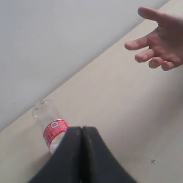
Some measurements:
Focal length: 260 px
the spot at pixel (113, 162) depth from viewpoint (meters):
0.09
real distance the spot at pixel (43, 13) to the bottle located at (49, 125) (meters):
0.29
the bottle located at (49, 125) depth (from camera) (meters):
0.55
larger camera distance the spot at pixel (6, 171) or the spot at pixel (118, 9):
spot at pixel (118, 9)
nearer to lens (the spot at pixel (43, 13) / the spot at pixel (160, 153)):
spot at pixel (160, 153)
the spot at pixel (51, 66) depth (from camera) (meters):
0.74
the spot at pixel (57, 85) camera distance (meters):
0.78
